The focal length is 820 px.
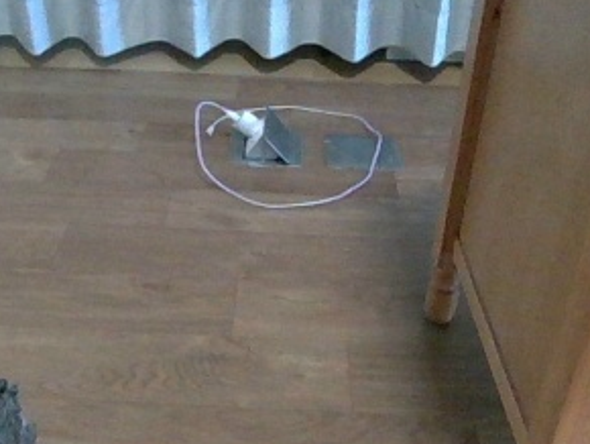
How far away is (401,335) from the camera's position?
3.152 ft

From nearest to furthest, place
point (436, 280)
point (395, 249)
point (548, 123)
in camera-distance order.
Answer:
point (548, 123) < point (436, 280) < point (395, 249)

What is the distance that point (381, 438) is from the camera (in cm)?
81.9

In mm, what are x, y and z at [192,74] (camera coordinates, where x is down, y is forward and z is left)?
(-294, 1634, 207)

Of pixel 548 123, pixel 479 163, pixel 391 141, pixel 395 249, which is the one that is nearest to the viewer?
pixel 548 123

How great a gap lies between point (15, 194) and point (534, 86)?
2.695 ft

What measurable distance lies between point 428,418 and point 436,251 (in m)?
0.195

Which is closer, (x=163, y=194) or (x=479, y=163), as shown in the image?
(x=479, y=163)

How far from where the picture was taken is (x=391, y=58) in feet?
5.631

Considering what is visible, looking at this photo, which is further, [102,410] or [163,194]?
[163,194]

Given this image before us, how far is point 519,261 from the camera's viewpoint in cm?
67.4

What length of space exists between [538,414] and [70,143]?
978mm

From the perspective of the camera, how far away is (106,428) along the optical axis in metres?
0.813

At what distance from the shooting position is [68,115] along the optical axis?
56.82 inches

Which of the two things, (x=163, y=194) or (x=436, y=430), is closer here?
(x=436, y=430)

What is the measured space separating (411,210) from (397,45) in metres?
0.589

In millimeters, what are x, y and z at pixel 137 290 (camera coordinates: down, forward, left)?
(86, 1011, 198)

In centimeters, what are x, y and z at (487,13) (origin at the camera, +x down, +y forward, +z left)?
(-19.0, 75.3, -17.5)

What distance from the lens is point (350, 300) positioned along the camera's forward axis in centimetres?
101.5

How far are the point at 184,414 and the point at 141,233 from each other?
1.171ft

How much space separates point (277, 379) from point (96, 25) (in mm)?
978

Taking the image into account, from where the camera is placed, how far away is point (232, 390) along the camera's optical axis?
0.871m

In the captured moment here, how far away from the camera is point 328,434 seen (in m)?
0.822
